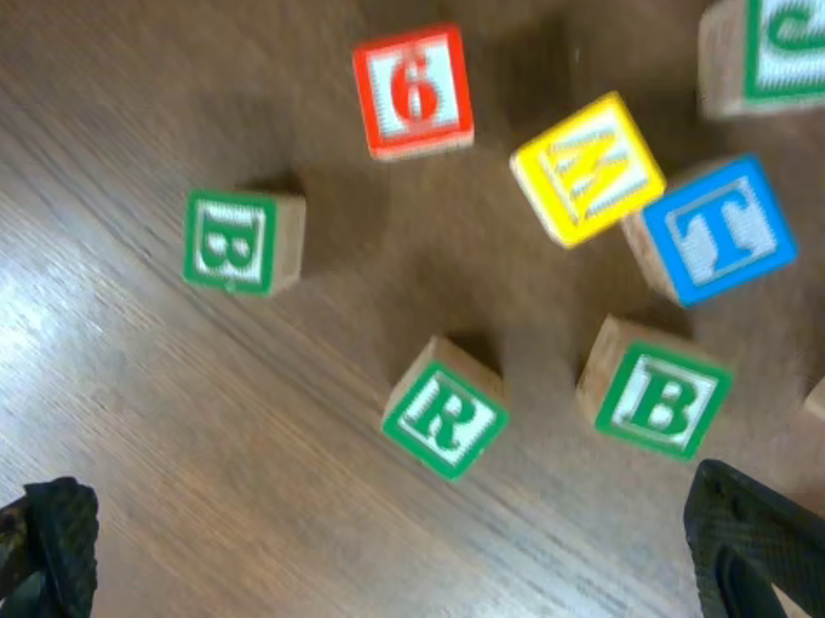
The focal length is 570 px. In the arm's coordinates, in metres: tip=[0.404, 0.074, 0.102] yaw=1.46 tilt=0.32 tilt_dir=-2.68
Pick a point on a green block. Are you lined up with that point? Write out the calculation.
Green block: at (815, 30)
Spot straight below the gripper: (417, 369)
Gap right in the image ≈ 0.096 m
Gap up in the image ≈ 0.092 m
Image right, in the arm's axes = (cos(yaw), sin(yaw)) = (cos(1.46), sin(1.46)) = (0.111, 0.994)
Image up, in the arm's axes = (-sin(yaw), cos(yaw)) = (-0.994, 0.111)
Move = gap right × image right + gap up × image up = 0.096 × (0.111, 0.994) + 0.092 × (-0.994, 0.111) = (-0.081, 0.106) m
Target = tip + move = (0.404, 0.074) + (-0.081, 0.106) = (0.323, 0.180) m
Length of the move = √((-0.081)² + 0.106²) = 0.133 m
Lined up (within 0.02 m)? 0.133 ≥ 0.02, so no
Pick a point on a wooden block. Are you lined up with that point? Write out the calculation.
Wooden block: at (244, 226)
Spot straight below the gripper: (417, 369)
Gap right in the image ≈ -0.054 m
Gap up in the image ≈ 0.042 m
Image right, in the arm's axes = (cos(yaw), sin(yaw)) = (cos(1.46), sin(1.46)) = (0.111, 0.994)
Image up, in the arm's axes = (-sin(yaw), cos(yaw)) = (-0.994, 0.111)
Move = gap right × image right + gap up × image up = -0.054 × (0.111, 0.994) + 0.042 × (-0.994, 0.111) = (-0.048, -0.049) m
Target = tip + move = (0.404, 0.074) + (-0.048, -0.049) = (0.356, 0.025) m
Length of the move = √((-0.048)² + (-0.049)²) = 0.069 m
Lined up (within 0.02 m)? 0.069 ≥ 0.02, so no
